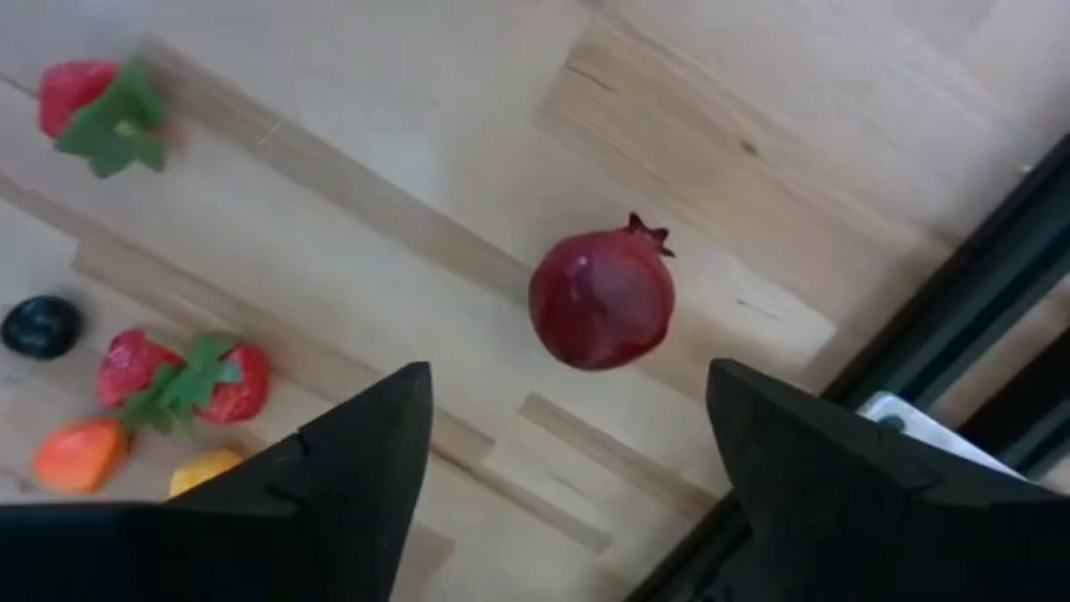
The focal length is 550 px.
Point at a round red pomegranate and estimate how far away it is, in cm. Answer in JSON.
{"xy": [599, 291], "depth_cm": 15.8}
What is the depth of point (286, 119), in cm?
18.8
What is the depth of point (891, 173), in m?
0.176
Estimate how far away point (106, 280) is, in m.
0.216
